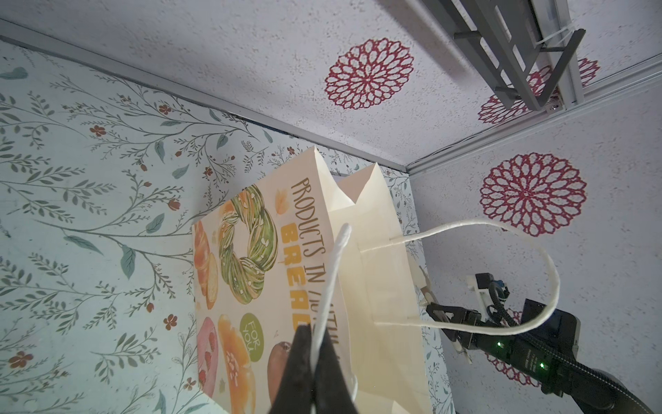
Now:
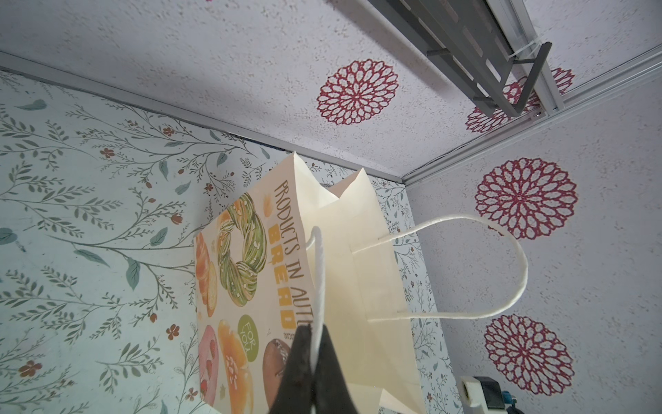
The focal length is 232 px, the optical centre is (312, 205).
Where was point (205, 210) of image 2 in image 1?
[204, 196]
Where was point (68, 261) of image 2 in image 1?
[57, 248]
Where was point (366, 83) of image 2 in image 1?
[379, 65]
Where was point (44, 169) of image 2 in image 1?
[28, 147]
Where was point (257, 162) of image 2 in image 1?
[259, 146]
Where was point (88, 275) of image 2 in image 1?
[80, 262]
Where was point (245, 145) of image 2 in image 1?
[247, 127]
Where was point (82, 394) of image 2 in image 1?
[76, 384]
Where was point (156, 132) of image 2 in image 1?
[151, 110]
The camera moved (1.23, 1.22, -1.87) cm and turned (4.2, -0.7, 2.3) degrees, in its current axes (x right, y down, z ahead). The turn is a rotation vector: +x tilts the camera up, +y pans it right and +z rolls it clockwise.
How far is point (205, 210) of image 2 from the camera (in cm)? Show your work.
Match in image 1: (204, 196)
Lens distortion: small
Without the rotation = (204, 196) rotated by (-4.2, 0.7, -2.3) degrees = (207, 217)
Shift in y = 217 - 210 = 7 px, too small to triangulate
Depth ≈ 39.3 cm
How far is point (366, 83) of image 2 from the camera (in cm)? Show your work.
Match in image 1: (379, 65)
Lens distortion: small, but non-square pixels can throw off triangulation
Depth ≈ 46.6 cm
